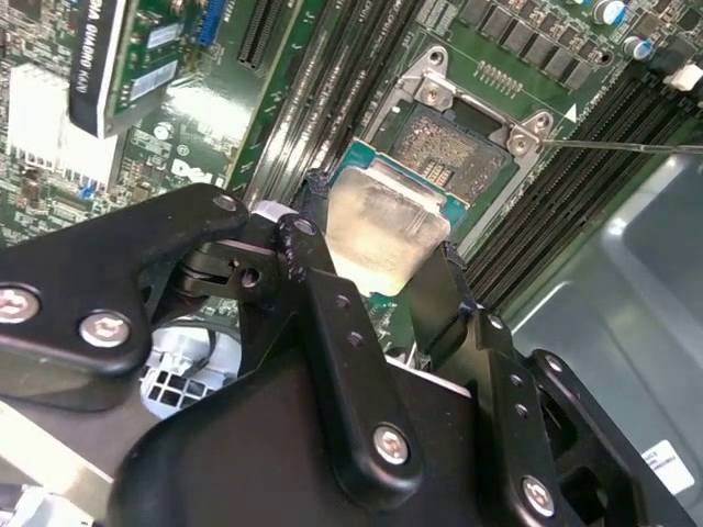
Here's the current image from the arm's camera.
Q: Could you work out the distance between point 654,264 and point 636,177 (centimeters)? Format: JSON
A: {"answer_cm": 4.4}
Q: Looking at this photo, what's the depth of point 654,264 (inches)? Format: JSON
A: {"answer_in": 7.5}
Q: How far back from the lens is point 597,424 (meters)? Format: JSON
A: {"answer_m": 0.097}
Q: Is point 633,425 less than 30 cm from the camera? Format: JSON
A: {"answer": true}
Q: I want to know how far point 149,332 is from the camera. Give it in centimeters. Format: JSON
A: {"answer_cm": 6.6}
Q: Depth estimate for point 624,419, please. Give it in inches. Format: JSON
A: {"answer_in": 6.8}
